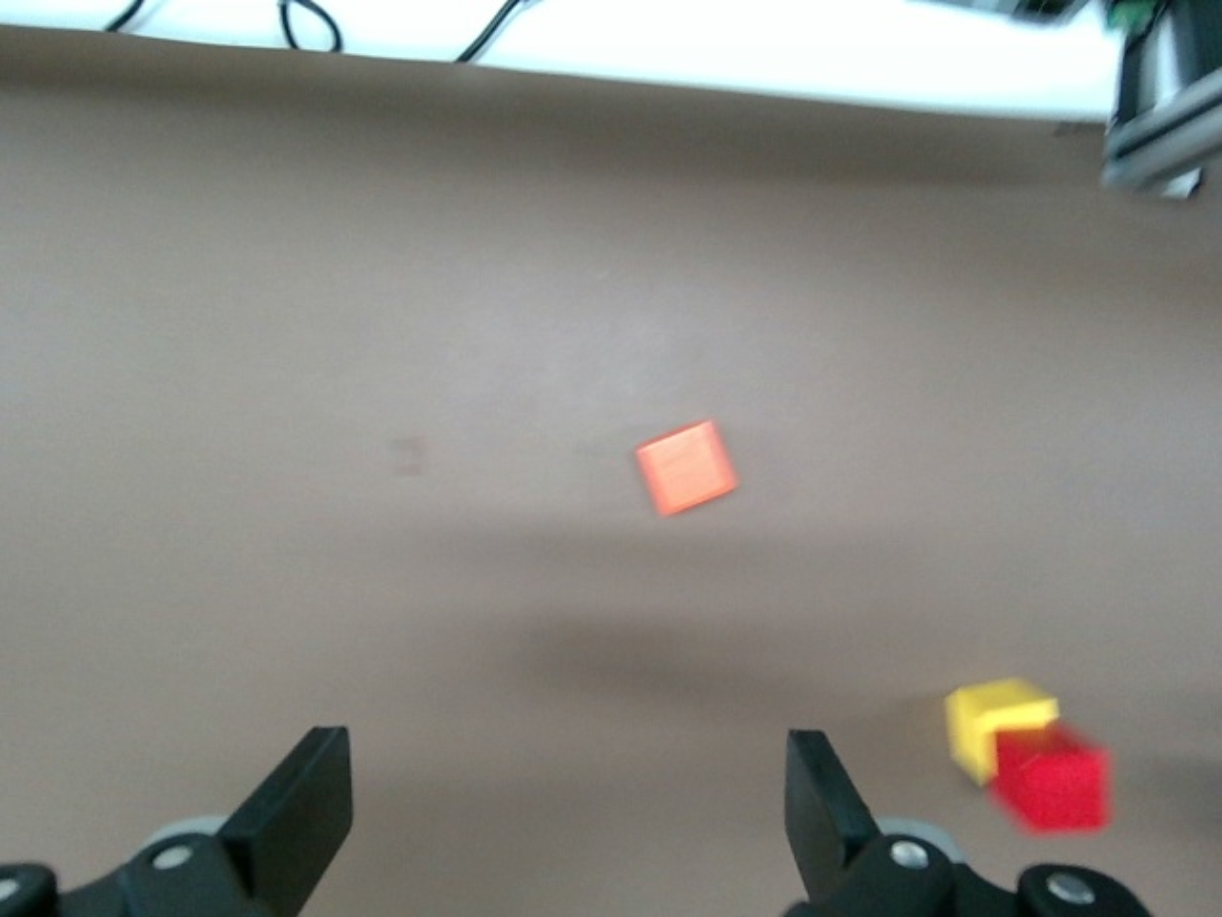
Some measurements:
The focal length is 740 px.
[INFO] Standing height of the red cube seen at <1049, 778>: 96 mm.
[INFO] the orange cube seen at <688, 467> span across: 57 mm.
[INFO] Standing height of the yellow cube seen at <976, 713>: 47 mm.
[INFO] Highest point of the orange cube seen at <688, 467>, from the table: 38 mm.
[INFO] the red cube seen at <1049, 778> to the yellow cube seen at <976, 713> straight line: 63 mm.
